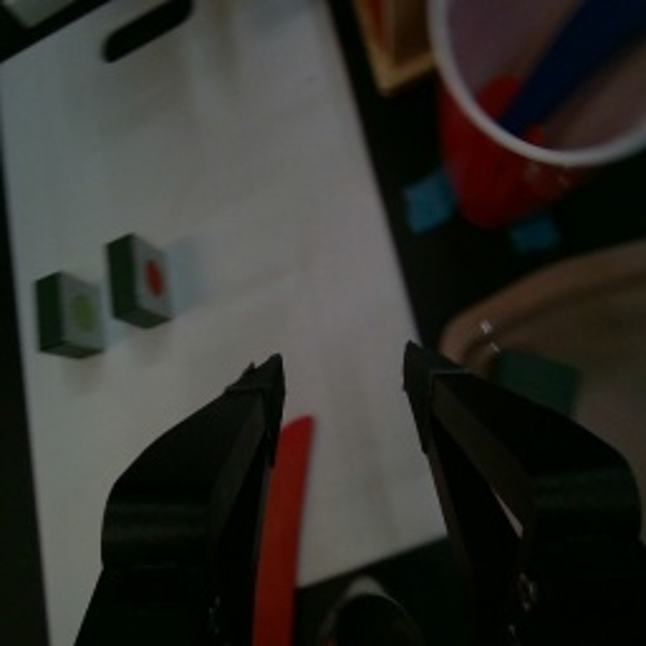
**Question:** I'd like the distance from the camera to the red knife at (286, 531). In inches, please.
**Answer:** Approx. 9.1 inches.

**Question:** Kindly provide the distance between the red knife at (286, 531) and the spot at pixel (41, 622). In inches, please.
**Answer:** Approx. 6.6 inches.

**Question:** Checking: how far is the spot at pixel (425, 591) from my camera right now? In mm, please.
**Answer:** Approx. 215 millimetres.

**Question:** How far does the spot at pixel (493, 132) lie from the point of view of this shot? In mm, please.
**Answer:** Approx. 144 millimetres.

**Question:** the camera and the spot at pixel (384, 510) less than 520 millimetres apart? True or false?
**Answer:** True.

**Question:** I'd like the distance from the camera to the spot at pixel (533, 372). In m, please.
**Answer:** Approx. 0.191 metres.

